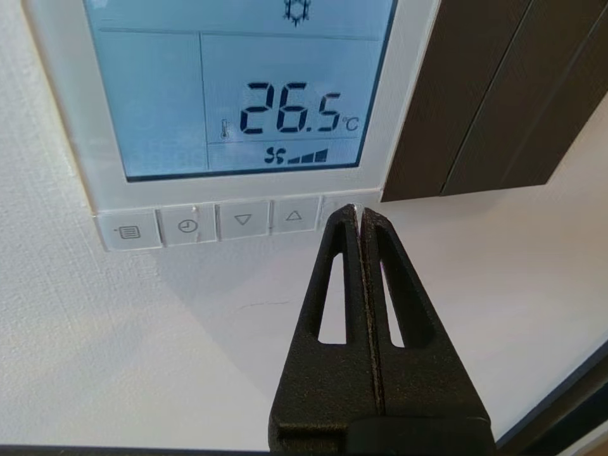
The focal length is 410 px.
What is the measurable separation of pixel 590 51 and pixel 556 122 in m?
0.026

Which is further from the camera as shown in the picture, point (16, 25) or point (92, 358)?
point (92, 358)

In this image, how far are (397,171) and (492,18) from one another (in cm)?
5.1

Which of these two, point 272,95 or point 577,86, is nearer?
point 272,95

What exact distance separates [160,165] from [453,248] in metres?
0.147

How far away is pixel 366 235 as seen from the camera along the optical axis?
111 millimetres

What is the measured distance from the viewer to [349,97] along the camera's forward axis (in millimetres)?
107

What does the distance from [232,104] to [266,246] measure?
0.231 ft

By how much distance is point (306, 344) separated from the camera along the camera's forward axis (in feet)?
0.276

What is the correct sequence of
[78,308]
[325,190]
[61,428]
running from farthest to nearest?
[61,428], [78,308], [325,190]

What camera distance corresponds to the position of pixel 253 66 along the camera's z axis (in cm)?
9.6

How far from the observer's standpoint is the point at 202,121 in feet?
0.334

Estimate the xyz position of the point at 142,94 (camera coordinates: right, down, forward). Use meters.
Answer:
(-0.036, -0.030, 0.093)

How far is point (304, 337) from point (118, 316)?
10.8 cm

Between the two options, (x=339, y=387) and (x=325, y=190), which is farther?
(x=325, y=190)

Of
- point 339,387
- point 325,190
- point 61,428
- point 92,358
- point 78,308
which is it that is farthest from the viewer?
point 61,428

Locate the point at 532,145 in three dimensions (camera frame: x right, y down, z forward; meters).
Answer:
(0.085, -0.031, 0.149)

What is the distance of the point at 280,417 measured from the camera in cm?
7.0

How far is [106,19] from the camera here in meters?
0.082

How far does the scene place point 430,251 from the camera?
0.195 metres

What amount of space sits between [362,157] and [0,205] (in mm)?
104

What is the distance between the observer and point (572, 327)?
0.330 m

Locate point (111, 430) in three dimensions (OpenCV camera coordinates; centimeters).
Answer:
(-10.1, 10.6, 21.8)
